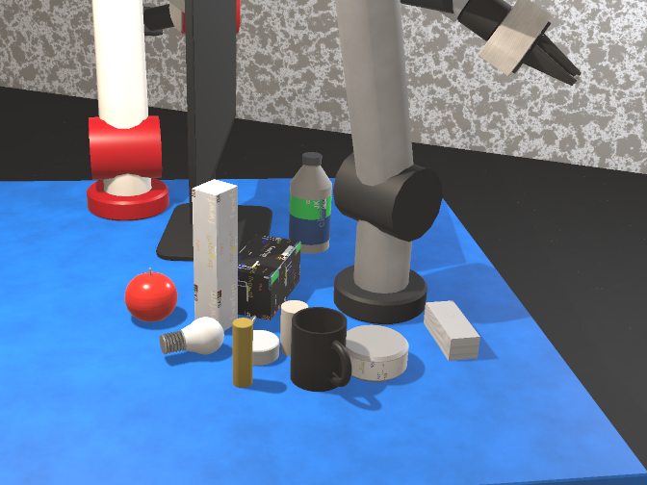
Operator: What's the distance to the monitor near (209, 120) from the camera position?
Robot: From the viewpoint of this photo, the monitor near (209, 120) is 1.220 m away.
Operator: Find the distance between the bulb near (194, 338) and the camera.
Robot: The bulb near (194, 338) appears at a camera distance of 1.052 m.
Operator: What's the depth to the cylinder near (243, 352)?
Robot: From the viewpoint of this photo, the cylinder near (243, 352) is 0.994 m away.
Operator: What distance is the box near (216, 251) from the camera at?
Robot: Relative to the camera, the box near (216, 251) sits at a depth of 1.073 m.
